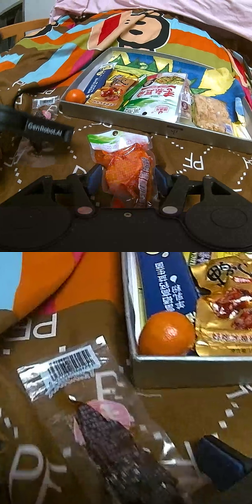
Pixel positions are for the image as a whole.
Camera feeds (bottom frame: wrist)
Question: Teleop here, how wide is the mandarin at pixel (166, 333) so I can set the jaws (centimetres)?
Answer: 3.0cm

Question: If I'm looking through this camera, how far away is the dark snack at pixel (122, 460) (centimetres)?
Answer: 12.5cm

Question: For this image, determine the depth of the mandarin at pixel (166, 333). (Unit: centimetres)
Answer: 15.9cm

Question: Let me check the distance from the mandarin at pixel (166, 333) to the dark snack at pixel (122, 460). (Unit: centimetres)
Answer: 7.1cm

